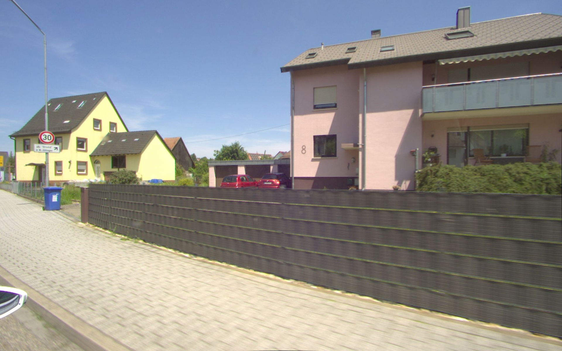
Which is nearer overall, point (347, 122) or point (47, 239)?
point (47, 239)

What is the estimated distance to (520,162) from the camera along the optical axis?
13166 millimetres

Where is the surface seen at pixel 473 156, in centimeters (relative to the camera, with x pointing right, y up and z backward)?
(965, 121, -1444)

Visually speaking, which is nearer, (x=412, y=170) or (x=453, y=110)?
(x=453, y=110)

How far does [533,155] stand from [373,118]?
734cm

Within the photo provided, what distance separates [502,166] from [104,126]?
140 ft

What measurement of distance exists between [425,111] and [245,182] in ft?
39.4

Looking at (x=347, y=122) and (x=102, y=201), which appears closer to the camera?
(x=102, y=201)

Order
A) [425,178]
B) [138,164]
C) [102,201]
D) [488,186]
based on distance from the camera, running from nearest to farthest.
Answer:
[102,201], [488,186], [425,178], [138,164]

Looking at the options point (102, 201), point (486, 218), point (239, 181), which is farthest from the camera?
point (239, 181)

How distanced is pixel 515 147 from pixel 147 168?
115 ft

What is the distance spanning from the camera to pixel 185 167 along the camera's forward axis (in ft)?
218

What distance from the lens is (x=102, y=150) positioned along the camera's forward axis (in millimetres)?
36682

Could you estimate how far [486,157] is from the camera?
14060mm

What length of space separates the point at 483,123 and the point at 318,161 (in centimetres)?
860

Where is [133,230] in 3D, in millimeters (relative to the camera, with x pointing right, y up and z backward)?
(-3554, -1159, -6903)

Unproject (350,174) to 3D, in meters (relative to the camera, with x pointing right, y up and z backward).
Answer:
(4.10, 0.34, -16.94)

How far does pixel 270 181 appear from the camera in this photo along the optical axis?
1932cm

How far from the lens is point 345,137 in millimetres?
17013

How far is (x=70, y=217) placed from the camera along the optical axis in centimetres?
1065

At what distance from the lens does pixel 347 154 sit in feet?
55.8

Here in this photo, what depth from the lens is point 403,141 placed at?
570 inches

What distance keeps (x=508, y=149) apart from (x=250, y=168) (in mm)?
17852
